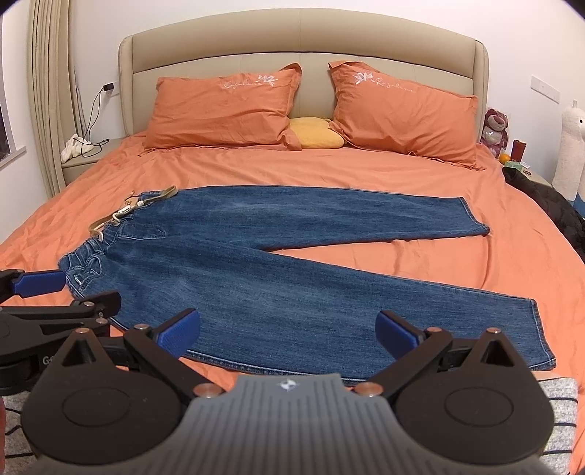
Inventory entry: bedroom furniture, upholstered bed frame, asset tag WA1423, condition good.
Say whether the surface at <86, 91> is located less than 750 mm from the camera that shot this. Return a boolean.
false
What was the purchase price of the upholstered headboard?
The price of the headboard cannot be determined from the photo.
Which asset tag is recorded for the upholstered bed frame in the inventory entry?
The recorded asset tag is WA1423.
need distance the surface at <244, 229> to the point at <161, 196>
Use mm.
About 264 mm apart.
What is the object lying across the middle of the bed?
A pair of blue trousers
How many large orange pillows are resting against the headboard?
Two
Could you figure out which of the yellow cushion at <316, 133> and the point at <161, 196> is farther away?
The yellow cushion is the farther one.
